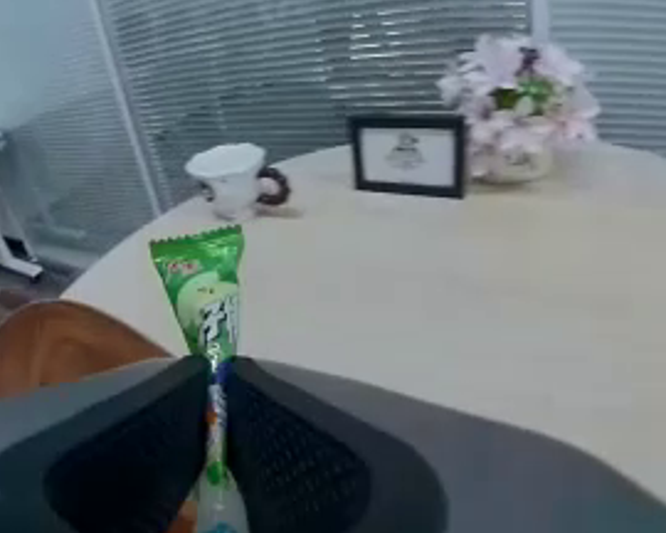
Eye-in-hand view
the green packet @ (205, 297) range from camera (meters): 0.121
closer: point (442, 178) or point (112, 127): point (442, 178)
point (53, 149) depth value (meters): 1.108
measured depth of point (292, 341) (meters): 0.336
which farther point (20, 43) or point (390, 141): point (20, 43)
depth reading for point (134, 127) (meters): 0.968
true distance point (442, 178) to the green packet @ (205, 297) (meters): 0.434
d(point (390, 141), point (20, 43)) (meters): 1.317
